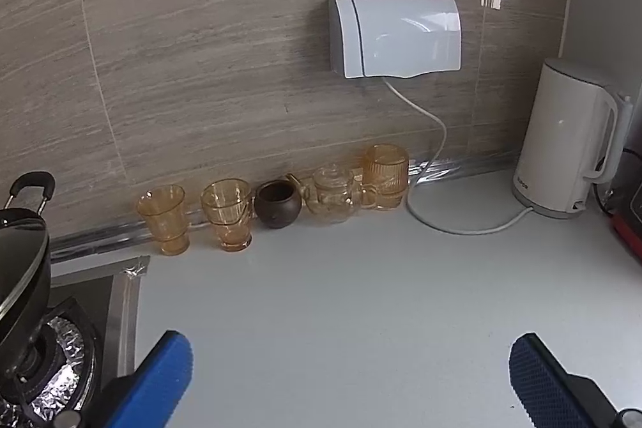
If both were moved onto an empty tray, which would take up less of its surface, the white kettle seen at x=579, y=123 or the cup seen at x=227, y=201?
Answer: the cup
On a crowded shelf, which would be easier to squeeze into a gap, the white kettle seen at x=579, y=123 or the cup seen at x=227, y=201?
Answer: the cup
If every pixel's x is replaced by image width minus x, does the white kettle seen at x=579, y=123 then sit to the right or left of the cup seen at x=227, y=201?
Answer: left
Seen from the camera, which direction should I sweep my arm to get from the cup seen at x=227, y=201 over to the white kettle seen at x=579, y=123: left or right?
Answer: right
